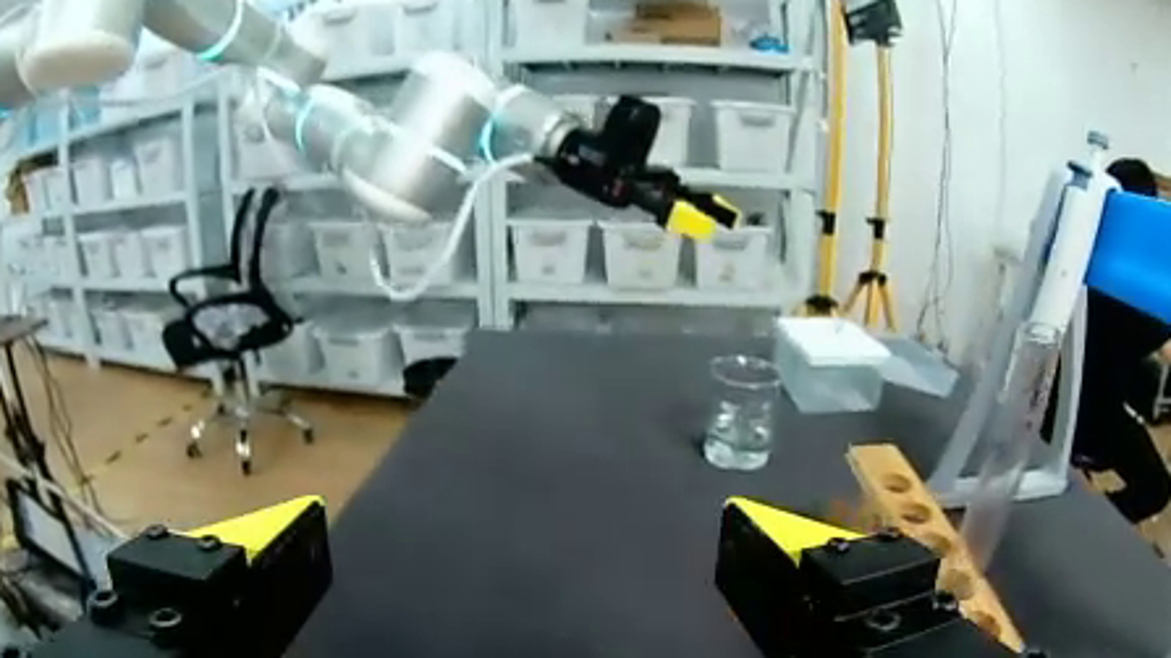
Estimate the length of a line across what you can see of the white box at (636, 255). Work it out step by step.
Physical size ≈ 25.0 cm
Edge pixels: (606, 255), (679, 255)
Size in the image = 679 - 606 = 73 px
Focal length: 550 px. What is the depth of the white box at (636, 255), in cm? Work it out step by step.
Depth = focal length × physical size / size in the image = 550 × 25.0 / 73 = 188.4 cm
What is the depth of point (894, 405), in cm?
51.6
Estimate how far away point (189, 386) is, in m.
2.416
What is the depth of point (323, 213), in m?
2.508
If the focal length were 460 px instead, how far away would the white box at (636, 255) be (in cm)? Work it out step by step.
Depth = focal length × physical size / size in the image = 460 × 25.0 / 73 = 157.5 cm
